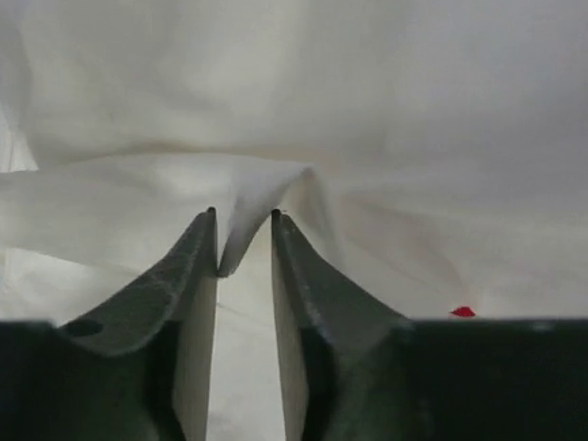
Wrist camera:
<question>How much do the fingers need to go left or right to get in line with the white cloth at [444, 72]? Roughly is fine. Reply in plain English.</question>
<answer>58 millimeters to the right to line up with the white cloth.</answer>
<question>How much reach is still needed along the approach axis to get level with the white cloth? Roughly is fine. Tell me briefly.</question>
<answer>Looks like 34 millimeters.</answer>
